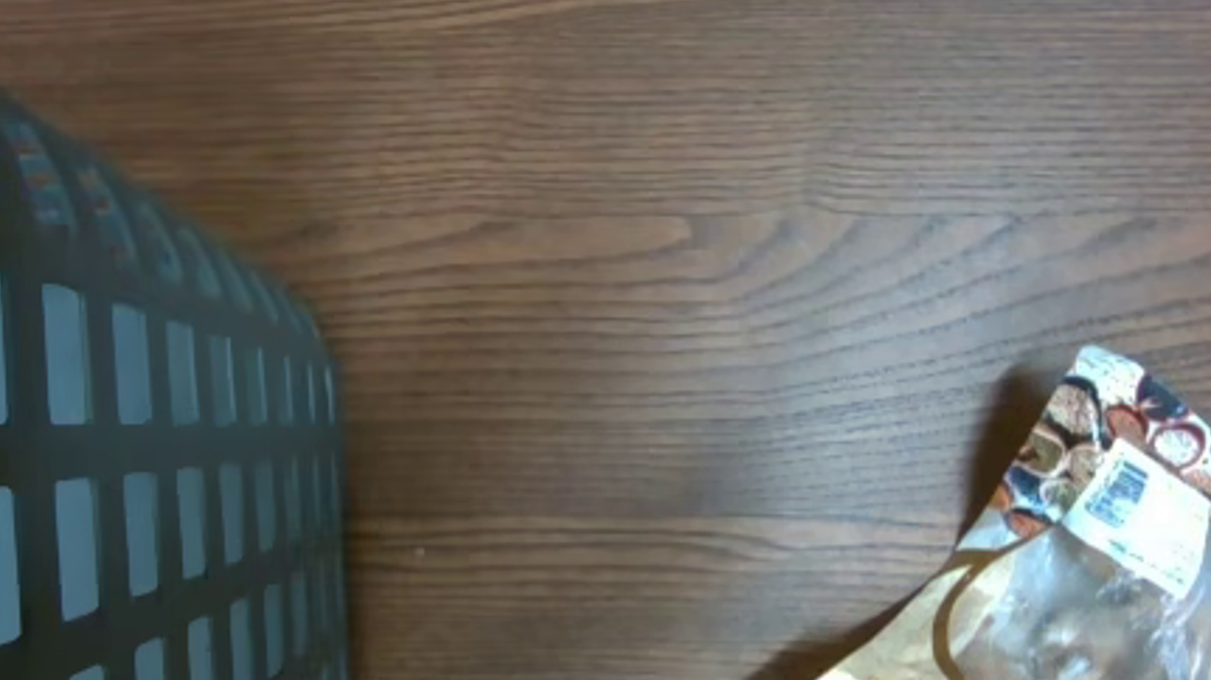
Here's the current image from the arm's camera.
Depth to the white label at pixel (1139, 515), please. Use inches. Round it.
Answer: The depth is 13in.
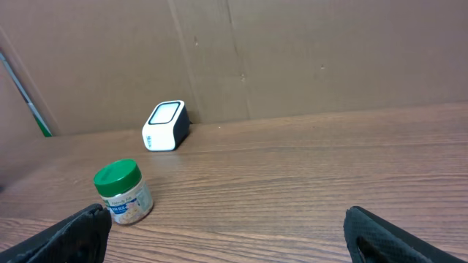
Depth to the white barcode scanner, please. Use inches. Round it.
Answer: The depth is 22in.
